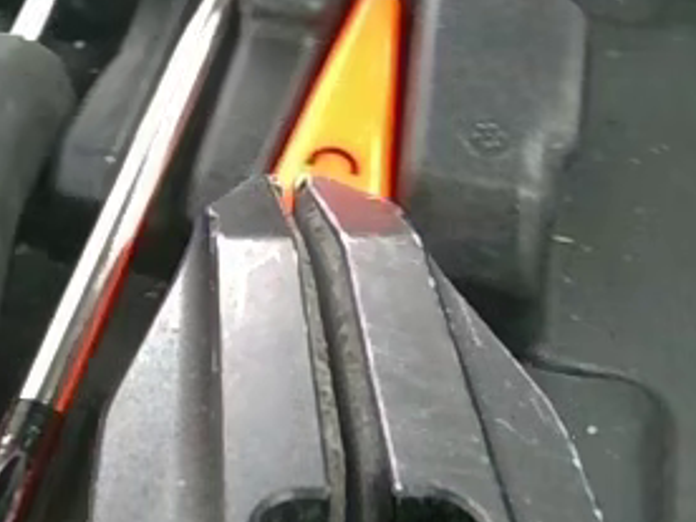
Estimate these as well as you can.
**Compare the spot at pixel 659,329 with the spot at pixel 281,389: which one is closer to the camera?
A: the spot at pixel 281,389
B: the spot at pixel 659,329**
A

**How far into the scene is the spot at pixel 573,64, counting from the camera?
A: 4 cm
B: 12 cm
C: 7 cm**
B

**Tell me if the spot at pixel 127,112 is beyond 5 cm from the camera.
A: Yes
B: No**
A

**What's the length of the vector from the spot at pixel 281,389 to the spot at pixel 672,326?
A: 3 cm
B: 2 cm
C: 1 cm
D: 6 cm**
D

